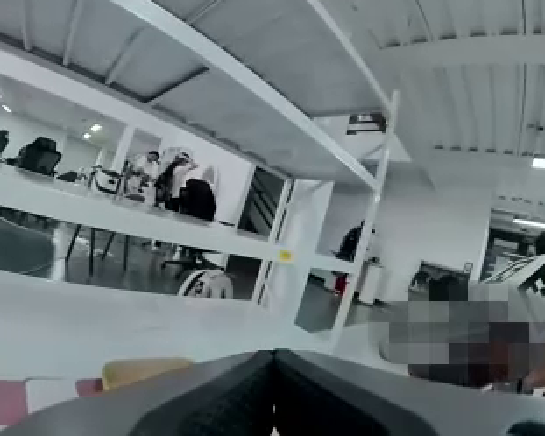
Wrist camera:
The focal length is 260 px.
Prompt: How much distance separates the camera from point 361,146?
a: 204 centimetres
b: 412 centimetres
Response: b

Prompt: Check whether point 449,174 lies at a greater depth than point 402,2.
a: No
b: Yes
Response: b

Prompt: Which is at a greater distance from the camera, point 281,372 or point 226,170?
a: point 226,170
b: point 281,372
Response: a

